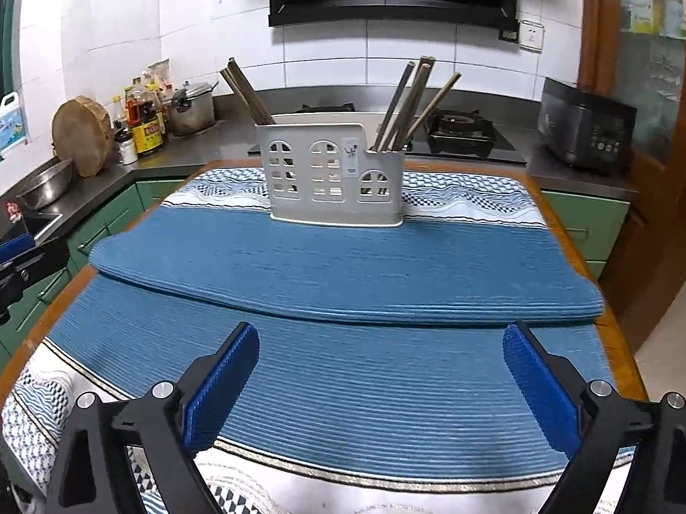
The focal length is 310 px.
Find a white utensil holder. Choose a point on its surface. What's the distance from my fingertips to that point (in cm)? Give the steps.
Where the fingertips would meet: pixel (380, 324), depth ~ 12.9 cm
White utensil holder: pixel (324, 176), depth ~ 38.5 cm
Forward = object depth - fingertip depth = 38.5 - 12.9 = 25.6 cm
Right of the fingertips ~ -6.9 cm
Down from the fingertips ~ -11.5 cm
Straight-line distance = sqrt(forward**2 + right**2 + down**2) = sqrt(25.6**2 + (-6.9)**2 + (-11.5)**2) = 28.9 cm
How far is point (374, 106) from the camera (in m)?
1.101
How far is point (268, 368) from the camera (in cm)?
24.6
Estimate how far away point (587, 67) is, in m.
0.863
